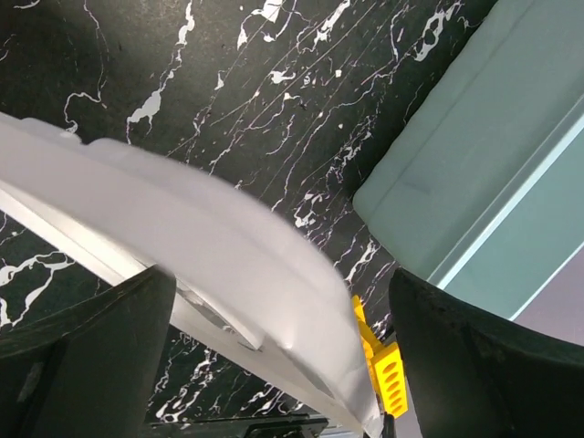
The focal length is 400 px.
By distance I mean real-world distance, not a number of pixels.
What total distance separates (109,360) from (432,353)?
81 millimetres

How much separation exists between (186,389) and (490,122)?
430 mm

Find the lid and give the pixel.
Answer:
[179,228]

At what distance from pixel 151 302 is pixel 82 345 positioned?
40 mm

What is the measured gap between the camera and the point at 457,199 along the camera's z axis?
320 millimetres

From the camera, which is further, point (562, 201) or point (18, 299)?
point (562, 201)

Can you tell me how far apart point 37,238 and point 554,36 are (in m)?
0.42

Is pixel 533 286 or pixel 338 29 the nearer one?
pixel 338 29

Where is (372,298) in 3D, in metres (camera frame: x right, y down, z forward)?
(0.115, 0.114, 0.566)

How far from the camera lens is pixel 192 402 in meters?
0.49

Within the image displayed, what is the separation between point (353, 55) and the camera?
1.060 feet

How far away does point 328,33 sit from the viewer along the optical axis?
0.991ft

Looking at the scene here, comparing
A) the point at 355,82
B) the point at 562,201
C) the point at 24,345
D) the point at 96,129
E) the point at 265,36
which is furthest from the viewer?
the point at 562,201

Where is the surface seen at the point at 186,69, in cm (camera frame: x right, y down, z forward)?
(-7.1, -10.1, 26.5)

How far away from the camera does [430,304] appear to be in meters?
0.10

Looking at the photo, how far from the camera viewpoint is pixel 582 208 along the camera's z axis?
424 millimetres

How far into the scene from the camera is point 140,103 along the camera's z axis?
0.26 metres

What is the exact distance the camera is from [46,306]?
313 mm
